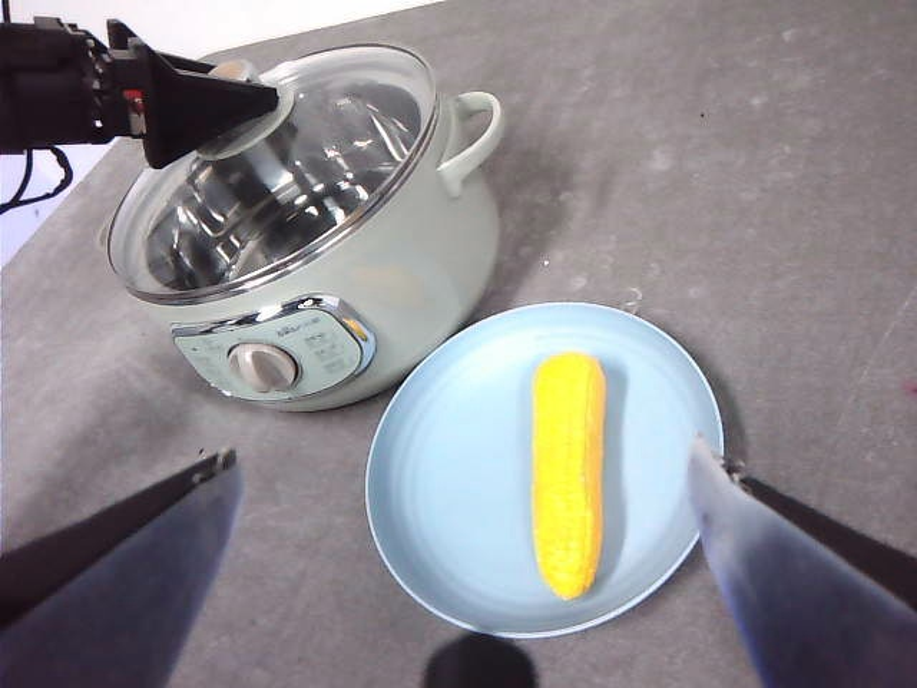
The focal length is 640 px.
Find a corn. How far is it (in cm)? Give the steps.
Location: (569, 475)
Edge pixels: (568, 351), (568, 599)
Size in the image = 599 - 351 = 248 px
Actual size ~ 13.1 cm
Depth = focal length * actual size / size in the image = 640 * 13.1 / 248 = 33.8 cm
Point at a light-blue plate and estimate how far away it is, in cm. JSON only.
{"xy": [446, 489], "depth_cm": 38.2}
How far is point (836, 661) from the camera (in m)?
0.090
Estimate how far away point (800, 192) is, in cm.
43.0
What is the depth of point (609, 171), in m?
0.511
